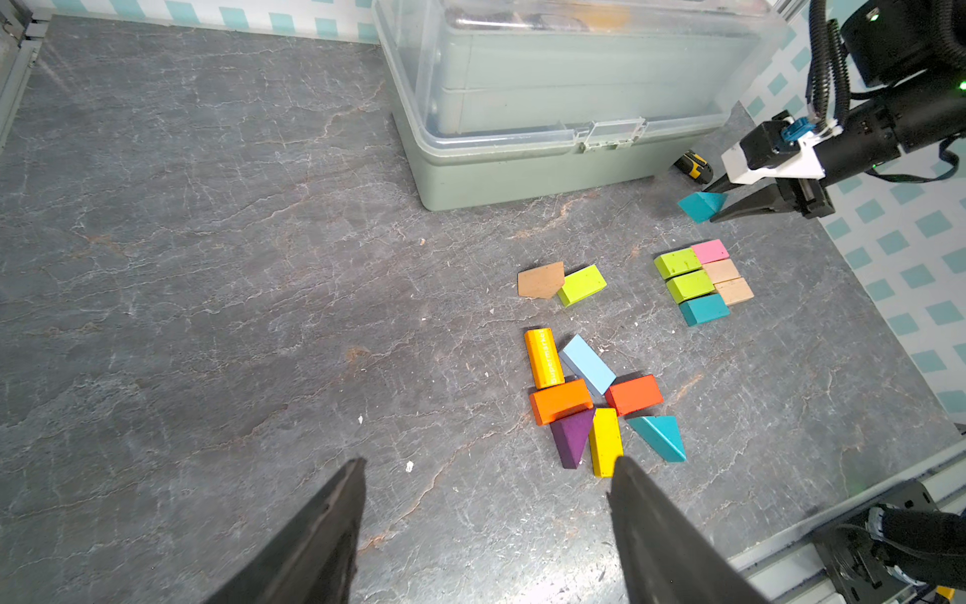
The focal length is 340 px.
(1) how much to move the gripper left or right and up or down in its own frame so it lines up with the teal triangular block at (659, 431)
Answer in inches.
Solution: Right: 6.8 inches, then down: 7.1 inches.
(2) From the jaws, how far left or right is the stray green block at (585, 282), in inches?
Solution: Right: 4.7 inches.
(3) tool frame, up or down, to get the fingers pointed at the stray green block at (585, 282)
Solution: Down.
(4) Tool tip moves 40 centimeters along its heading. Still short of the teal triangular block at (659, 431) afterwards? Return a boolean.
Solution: False
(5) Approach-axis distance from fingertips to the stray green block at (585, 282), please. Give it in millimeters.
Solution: 308 millimeters.
